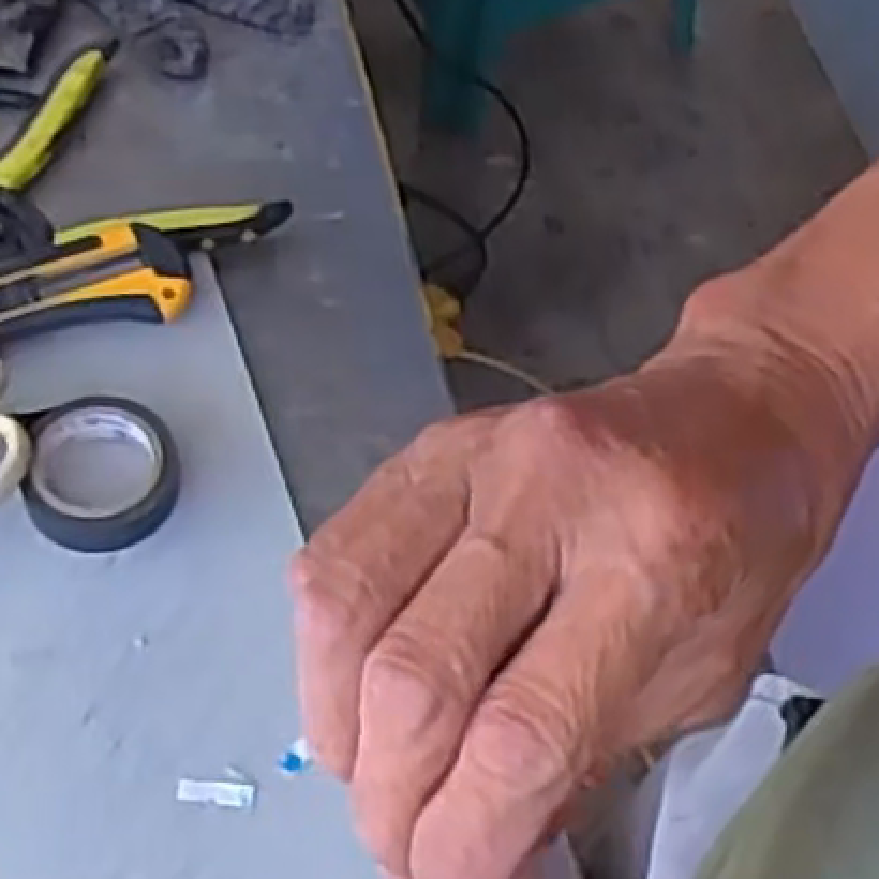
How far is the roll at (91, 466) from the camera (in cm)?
56.2
